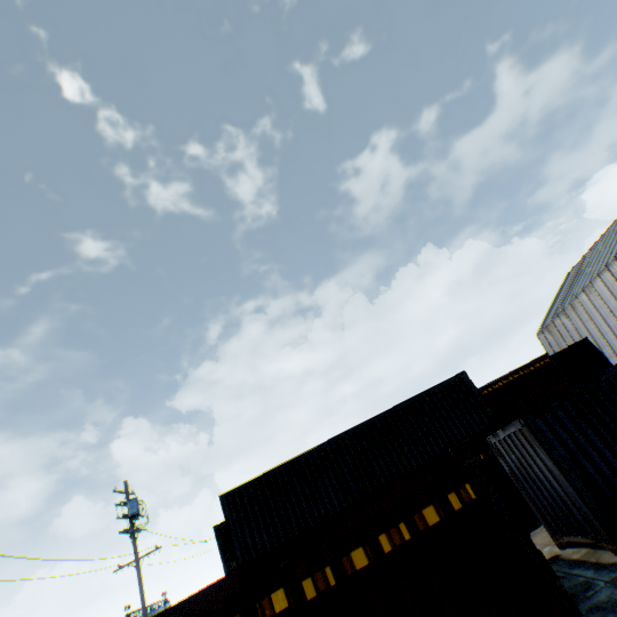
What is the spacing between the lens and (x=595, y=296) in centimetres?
3727

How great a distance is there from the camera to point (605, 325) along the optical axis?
1454 inches

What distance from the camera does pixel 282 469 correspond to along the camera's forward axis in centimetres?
1601

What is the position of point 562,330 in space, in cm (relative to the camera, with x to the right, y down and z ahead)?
(3176, 268, 4355)

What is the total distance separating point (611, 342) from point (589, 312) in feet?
12.6

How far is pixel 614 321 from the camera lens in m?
35.7

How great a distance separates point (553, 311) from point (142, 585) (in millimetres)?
51029

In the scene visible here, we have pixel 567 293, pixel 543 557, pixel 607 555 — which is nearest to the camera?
pixel 543 557

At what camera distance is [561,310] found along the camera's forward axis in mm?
42918

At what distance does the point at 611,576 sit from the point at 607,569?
1.28 ft

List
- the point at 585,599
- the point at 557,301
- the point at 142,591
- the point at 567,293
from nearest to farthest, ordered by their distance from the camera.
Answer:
the point at 585,599, the point at 142,591, the point at 567,293, the point at 557,301

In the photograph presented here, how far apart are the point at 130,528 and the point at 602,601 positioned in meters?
20.3

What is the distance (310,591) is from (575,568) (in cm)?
762

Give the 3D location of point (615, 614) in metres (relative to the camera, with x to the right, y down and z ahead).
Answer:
(4.84, 4.78, 5.67)

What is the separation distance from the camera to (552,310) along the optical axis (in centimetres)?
4790

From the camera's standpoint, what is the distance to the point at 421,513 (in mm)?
4111

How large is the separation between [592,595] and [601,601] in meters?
0.37

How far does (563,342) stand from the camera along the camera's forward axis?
43796 mm

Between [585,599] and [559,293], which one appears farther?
[559,293]

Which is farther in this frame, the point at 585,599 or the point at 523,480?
the point at 523,480

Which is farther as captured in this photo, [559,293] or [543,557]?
[559,293]

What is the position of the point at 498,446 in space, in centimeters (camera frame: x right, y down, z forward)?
(550, 391, 1033)

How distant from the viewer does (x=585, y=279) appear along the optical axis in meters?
39.5
